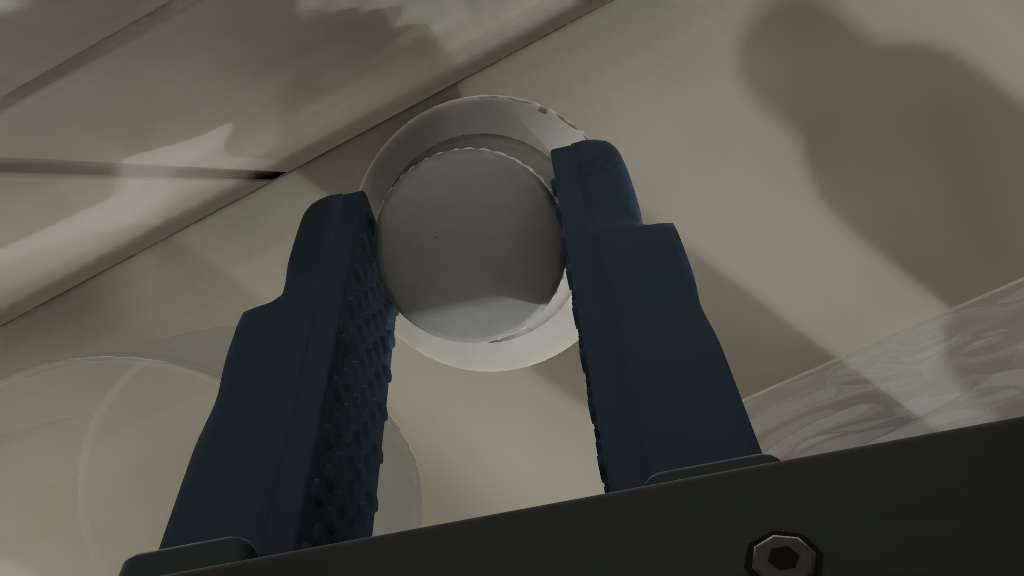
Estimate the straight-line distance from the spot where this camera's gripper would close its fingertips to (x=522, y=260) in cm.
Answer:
1.5

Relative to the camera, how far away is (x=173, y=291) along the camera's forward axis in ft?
0.927

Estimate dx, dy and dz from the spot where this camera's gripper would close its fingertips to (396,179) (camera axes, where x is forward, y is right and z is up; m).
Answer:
(0.012, -0.014, 0.008)

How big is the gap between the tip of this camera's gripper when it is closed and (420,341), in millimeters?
31

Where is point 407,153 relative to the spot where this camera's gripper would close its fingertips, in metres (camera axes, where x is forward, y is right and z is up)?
(0.014, -0.012, 0.013)

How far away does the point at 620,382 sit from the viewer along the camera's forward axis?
0.096 metres

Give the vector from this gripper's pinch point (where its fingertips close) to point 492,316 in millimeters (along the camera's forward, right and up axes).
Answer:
(-10, 4, -15)

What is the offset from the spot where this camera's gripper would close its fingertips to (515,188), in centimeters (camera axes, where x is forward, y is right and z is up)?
(-1.2, 0.7, 0.4)

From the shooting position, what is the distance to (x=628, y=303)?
106mm

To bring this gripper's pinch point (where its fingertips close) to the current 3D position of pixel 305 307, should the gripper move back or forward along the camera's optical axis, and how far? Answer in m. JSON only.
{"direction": "back", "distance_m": 0.032}

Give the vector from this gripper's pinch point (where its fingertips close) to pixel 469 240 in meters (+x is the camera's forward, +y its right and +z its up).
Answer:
(-0.011, 0.000, -0.004)

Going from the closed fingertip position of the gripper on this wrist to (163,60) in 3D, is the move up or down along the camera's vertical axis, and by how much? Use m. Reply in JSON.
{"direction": "up", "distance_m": 0.025}

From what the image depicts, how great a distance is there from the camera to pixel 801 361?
0.272 metres

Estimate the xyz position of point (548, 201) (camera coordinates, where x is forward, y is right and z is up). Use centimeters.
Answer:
(14.0, 0.5, 1.3)

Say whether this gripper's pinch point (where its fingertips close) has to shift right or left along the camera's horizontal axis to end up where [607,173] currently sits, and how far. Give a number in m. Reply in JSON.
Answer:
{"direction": "right", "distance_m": 0.020}

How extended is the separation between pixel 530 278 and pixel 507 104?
4.3cm

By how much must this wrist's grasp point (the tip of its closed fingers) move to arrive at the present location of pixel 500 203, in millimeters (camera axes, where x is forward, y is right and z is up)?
(-11, 5, 2)

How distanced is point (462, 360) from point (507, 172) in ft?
0.152

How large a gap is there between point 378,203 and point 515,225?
0.117 ft

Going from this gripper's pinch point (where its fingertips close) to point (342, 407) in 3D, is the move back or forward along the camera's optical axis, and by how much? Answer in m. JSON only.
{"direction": "back", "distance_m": 0.041}
